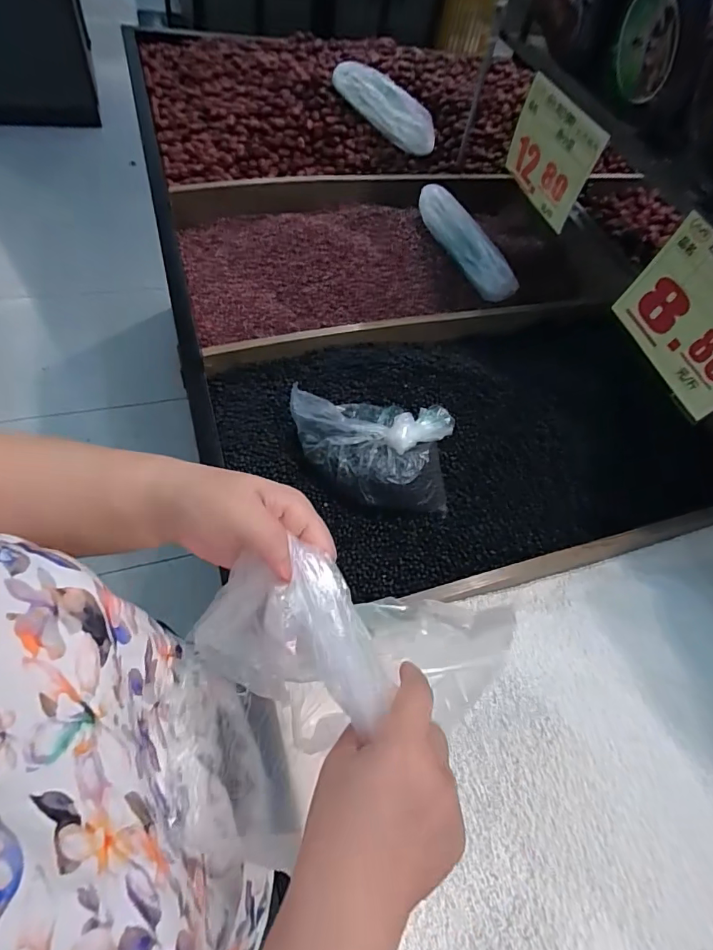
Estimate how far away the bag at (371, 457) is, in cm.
62.3
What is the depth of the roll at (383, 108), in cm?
102.9
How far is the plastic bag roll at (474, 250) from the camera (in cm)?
86.9
